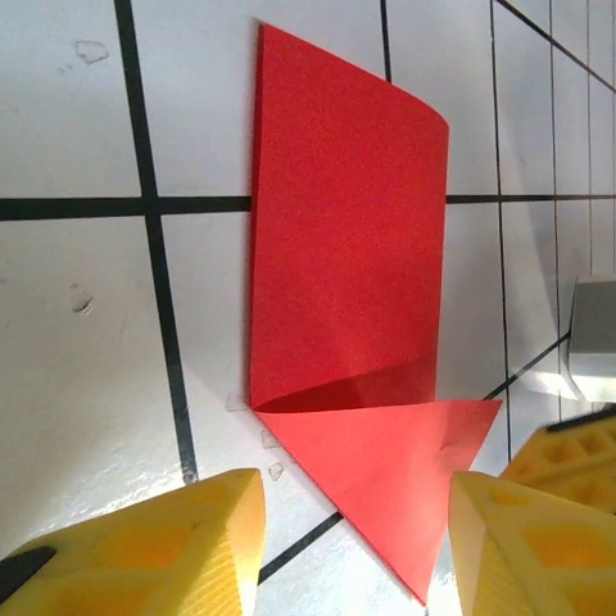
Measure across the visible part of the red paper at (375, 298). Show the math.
True span ≈ 16.2 cm
Endpoints: (370, 544), (380, 80)
Span in pixels = √((380 − 370)² + (544 − 80)²) = 464 px
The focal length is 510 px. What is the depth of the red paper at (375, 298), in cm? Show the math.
Distance from the camera = focal length × true span / span in pixels = 510 × 16.2 / 464 = 17.8 cm
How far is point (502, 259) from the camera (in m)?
0.270
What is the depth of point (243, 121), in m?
0.129
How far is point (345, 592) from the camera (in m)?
0.169
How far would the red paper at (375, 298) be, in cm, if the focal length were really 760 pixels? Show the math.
Distance from the camera = focal length × true span / span in pixels = 760 × 16.2 / 464 = 26.5 cm
